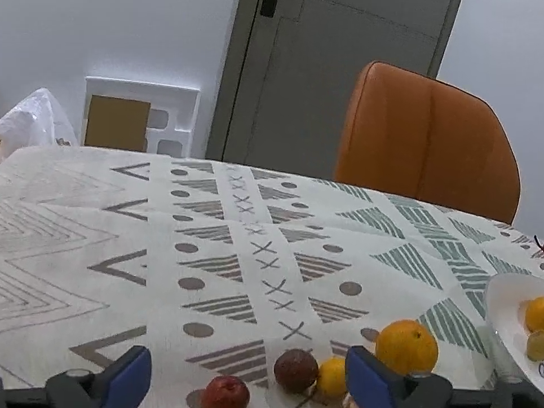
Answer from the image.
The larger glossy orange at [406, 346] stays put; if you carried the brownish-purple round fruit at [296, 371] there, would you move it right or left across the image?
[a] left [b] right
Answer: b
To bring the dark red plum at [225, 395] to the larger glossy orange at [406, 346], is the motion to the right or to the left in the image?
[a] left [b] right
Answer: b
Fingers open to 1 centimeter. Is the brownish-purple round fruit at [296, 371] narrow enough for them?
[a] Yes [b] No
Answer: b
